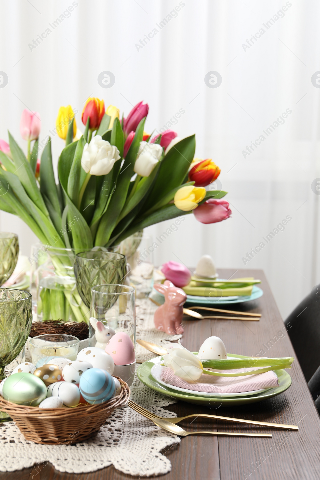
[request] i need the depth for the glass vase near 59,288
A) 75.6cm B) 190.9cm C) 120.1cm D) 47.6cm
[reply] C)
[request] What's the span of the gold fork near 208,415 along its longest direction?
A) 39.2cm B) 22.1cm
[reply] B)
[request] What is the true length of the green ceramic plate near 217,400, not its size in pixels?
A) 19.3cm B) 40.4cm C) 4.4cm D) 9.2cm
[reply] A)
